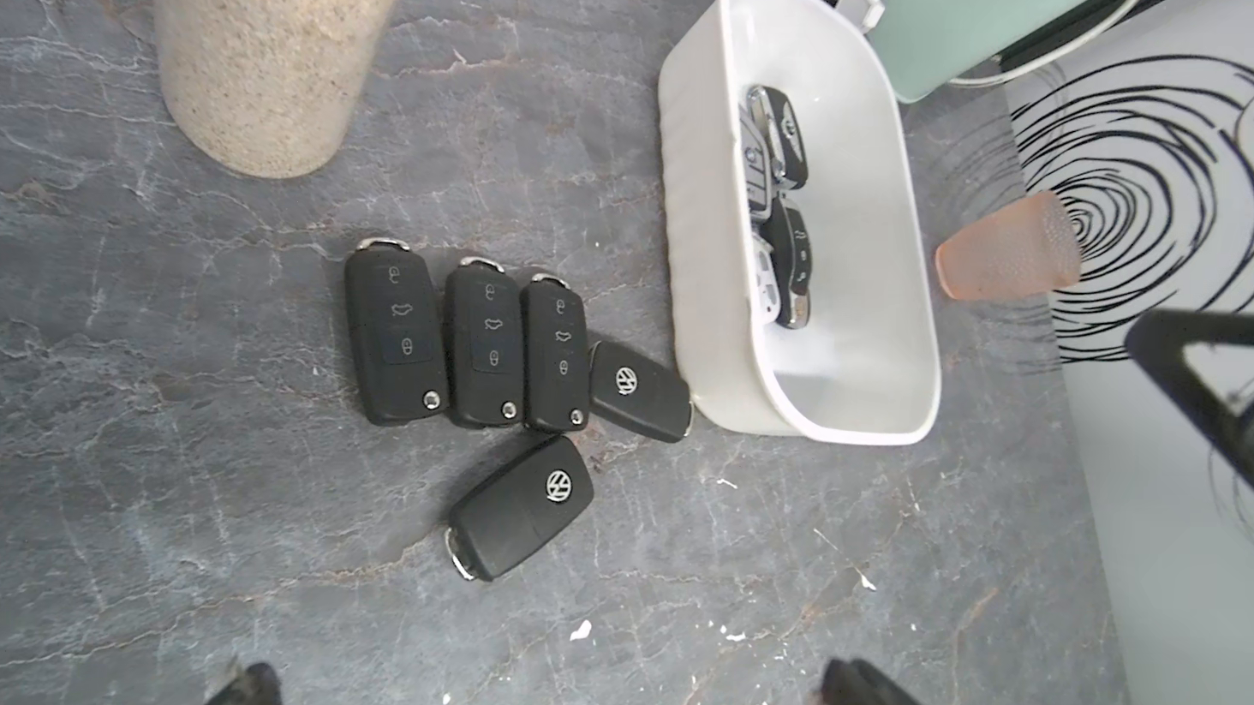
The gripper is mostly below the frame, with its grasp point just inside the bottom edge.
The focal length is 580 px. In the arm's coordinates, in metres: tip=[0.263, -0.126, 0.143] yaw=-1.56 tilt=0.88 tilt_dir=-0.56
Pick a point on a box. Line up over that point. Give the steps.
Box: at (707, 288)
Going straight down, the gripper lands at: (344, 592)
Offset right in the image ≈ 0.163 m
Offset up in the image ≈ 0.130 m
Image right, in the arm's axes = (cos(yaw), sin(yaw)) = (cos(-1.56), sin(-1.56)) = (0.011, -1.000)
Image up, in the arm's axes = (-sin(yaw), cos(yaw)) = (1.000, 0.011)
Move = offset right * image right + offset up * image up = 0.163 * (0.011, -1.000) + 0.130 * (1.000, 0.011) = (0.132, -0.162) m
Goal = tip + move = (0.263, -0.126) + (0.132, -0.162) = (0.395, -0.288) m
Length of the move = sqrt(0.132^2 + (-0.162)^2) = 0.209 m
Lined up to begin with (within 0.02 m)? 0.209 >= 0.02, so no
